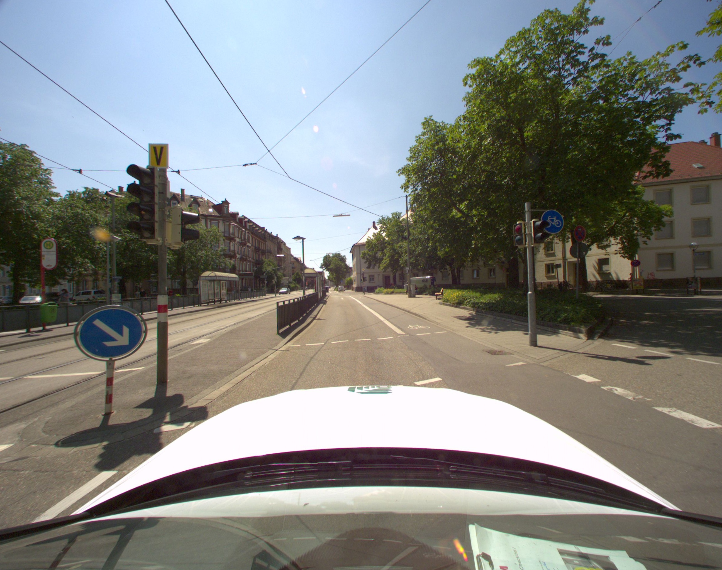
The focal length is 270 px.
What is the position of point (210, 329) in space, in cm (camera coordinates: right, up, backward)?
(-581, -170, -1011)

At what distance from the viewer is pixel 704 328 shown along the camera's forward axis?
7.68 meters

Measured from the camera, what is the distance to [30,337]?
862cm

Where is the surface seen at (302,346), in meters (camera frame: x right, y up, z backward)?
(-1.65, -1.61, -7.04)

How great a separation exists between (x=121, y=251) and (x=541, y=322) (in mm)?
34656

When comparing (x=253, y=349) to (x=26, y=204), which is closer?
(x=253, y=349)

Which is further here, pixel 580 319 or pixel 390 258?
pixel 390 258

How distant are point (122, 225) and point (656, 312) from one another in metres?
41.3

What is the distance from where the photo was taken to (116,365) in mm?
5537

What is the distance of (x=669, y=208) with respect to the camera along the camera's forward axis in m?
22.1

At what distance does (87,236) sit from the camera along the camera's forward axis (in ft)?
67.0

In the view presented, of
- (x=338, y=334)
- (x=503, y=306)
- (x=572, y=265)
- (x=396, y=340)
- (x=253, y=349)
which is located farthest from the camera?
(x=572, y=265)

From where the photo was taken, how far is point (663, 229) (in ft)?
85.3

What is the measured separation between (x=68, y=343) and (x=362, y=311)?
11.9 m

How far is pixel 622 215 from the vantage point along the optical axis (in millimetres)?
22501

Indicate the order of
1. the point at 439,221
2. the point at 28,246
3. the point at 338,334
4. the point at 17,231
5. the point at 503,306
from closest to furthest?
the point at 338,334 → the point at 503,306 → the point at 439,221 → the point at 17,231 → the point at 28,246

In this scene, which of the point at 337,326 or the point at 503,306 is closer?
the point at 337,326

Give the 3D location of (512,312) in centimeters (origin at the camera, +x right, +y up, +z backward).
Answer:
(569, -112, -1051)

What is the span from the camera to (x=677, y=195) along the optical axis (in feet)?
83.9

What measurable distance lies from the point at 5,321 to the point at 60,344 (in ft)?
11.4

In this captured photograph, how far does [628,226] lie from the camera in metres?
22.2

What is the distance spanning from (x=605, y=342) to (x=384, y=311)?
10.2 metres

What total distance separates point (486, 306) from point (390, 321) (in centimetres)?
451
